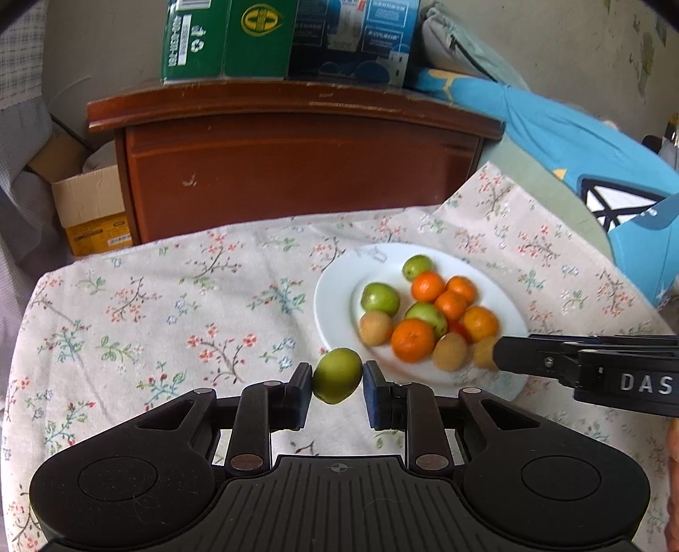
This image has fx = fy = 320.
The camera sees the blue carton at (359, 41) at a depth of 408 mm.
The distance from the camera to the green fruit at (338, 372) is 144 mm.
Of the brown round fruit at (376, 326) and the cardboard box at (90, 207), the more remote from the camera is the cardboard box.
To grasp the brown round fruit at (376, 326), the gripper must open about 25 mm.
